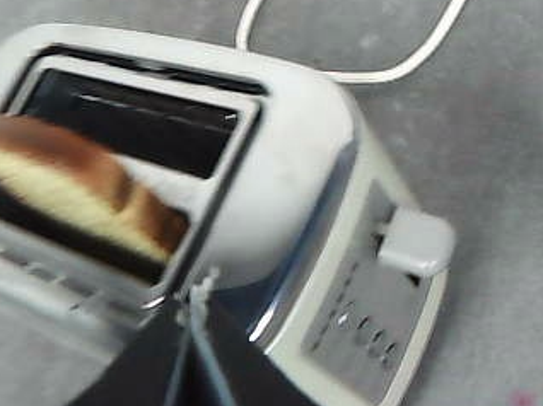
Determine the physical width of the grey lever button.
Answer: 2.9 cm
Find the depth of the grey lever button.
Answer: 32.9 cm
What's the depth of the toaster in this frame?
Answer: 30.6 cm
